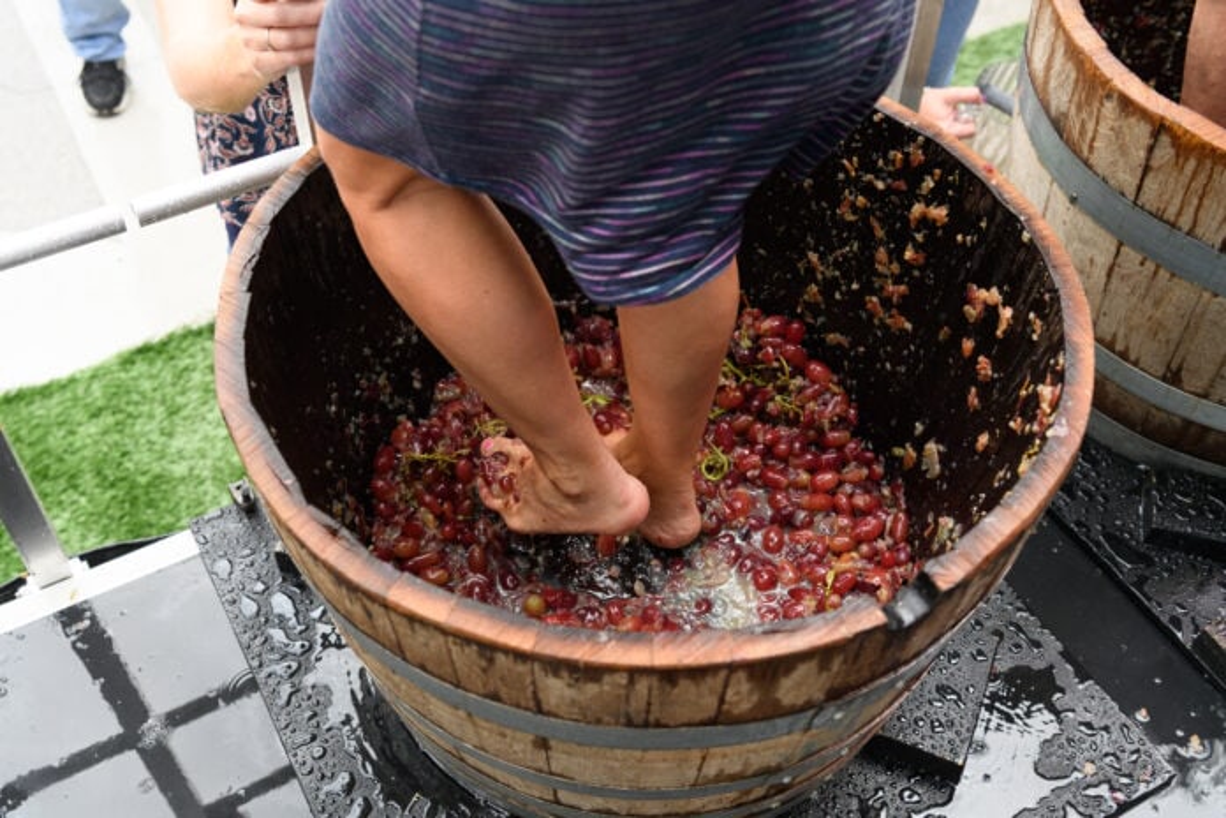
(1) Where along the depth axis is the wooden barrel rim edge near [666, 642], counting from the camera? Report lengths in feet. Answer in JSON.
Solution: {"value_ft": 4.6}
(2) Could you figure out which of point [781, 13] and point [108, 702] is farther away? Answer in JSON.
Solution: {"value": "point [108, 702]"}
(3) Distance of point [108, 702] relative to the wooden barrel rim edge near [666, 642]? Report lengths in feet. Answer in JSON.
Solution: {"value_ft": 2.9}
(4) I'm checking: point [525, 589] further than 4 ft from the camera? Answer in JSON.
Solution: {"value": true}
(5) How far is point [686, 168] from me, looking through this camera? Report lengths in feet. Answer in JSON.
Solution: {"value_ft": 4.6}
